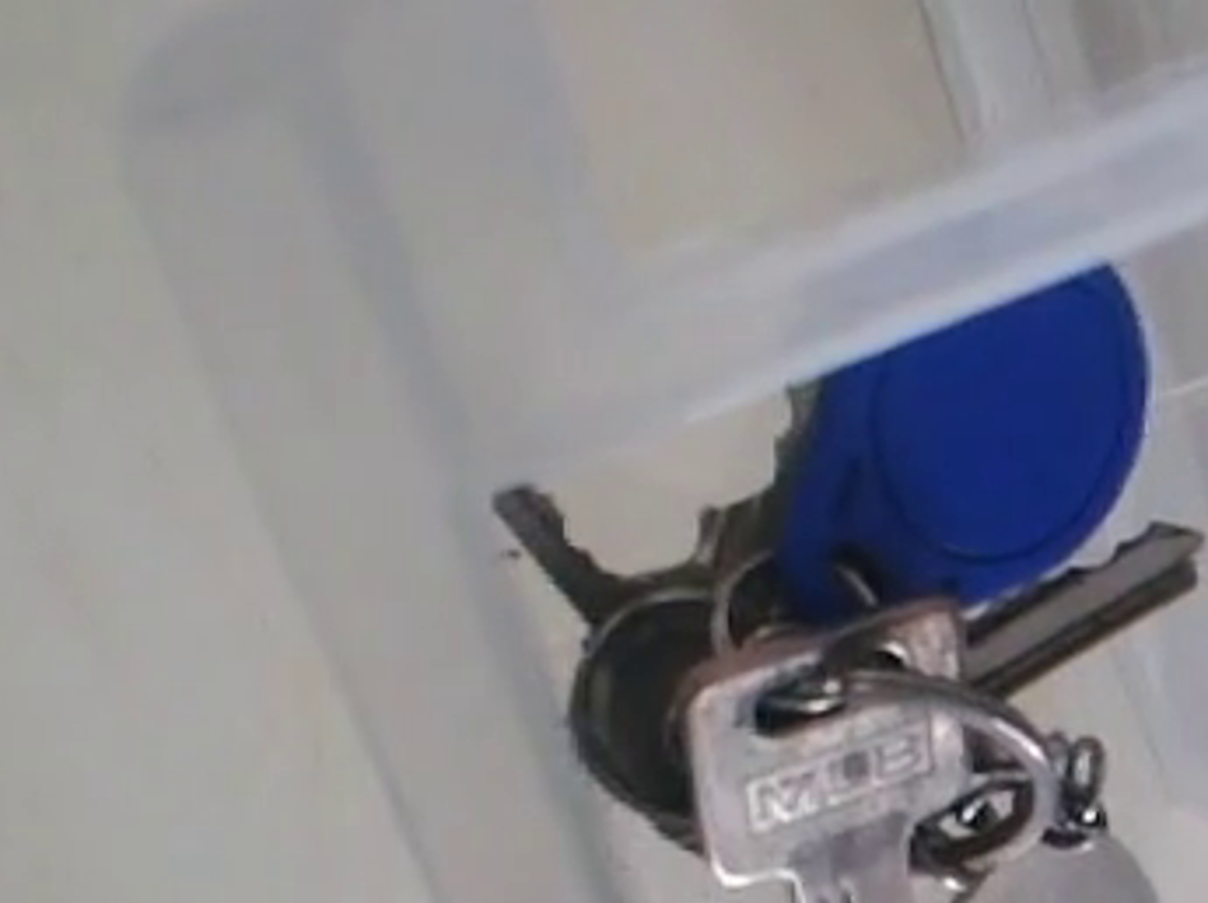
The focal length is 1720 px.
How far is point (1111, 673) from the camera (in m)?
0.33
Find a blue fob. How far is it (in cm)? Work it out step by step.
Pixel: (975, 449)
Edge pixels: (783, 534), (1146, 395)
Span in the image = √((1146 − 783)² + (534 − 395)²) = 389 px
Actual span ≈ 3.4 cm
Distance from the camera = focal length × actual span / span in the image = 1720 × 3.4 / 389 = 15.0 cm
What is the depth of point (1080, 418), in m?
0.15
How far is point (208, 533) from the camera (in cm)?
28.1
